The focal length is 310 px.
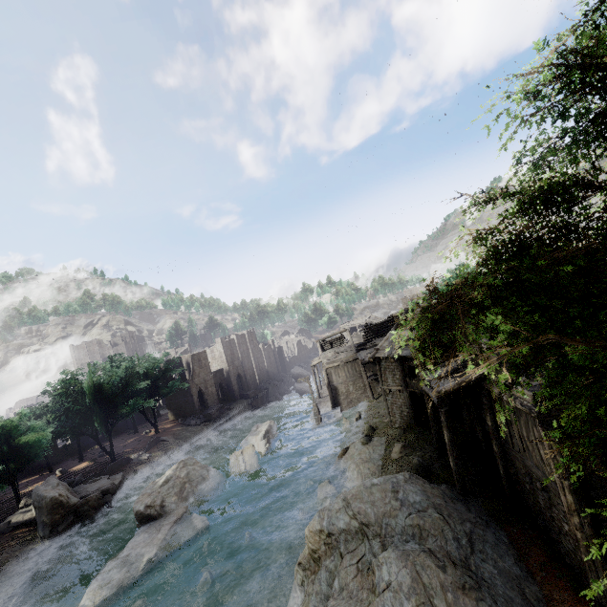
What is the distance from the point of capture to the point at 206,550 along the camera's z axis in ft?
64.5

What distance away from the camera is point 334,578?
11.2m

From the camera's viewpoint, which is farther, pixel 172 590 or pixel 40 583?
pixel 40 583

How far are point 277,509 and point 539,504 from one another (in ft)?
55.0

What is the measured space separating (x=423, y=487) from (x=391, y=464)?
22.7ft

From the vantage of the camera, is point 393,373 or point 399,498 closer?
point 399,498

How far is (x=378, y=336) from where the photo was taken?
48614mm

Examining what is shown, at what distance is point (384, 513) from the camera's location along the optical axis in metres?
12.5

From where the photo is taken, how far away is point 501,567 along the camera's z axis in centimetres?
989

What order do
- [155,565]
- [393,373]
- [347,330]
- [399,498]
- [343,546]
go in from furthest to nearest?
[347,330]
[393,373]
[155,565]
[399,498]
[343,546]

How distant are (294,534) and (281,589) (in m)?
3.65

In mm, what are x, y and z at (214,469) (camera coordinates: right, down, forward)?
(-8526, 16197, 29200)

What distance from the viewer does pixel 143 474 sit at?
33313 millimetres

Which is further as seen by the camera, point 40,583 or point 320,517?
point 40,583

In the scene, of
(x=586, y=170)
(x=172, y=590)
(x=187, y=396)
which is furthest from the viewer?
(x=187, y=396)

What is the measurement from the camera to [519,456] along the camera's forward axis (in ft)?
38.7

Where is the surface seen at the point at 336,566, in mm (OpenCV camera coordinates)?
(1292, 10241, 11703)

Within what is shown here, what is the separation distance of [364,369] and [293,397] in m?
23.2

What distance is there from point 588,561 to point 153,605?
65.0ft

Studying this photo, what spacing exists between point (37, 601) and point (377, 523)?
21.1 m

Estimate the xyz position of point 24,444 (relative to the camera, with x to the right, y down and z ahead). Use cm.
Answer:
(-2572, 1318, 2810)

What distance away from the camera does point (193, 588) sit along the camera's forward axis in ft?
54.6

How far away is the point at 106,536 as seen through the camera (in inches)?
926
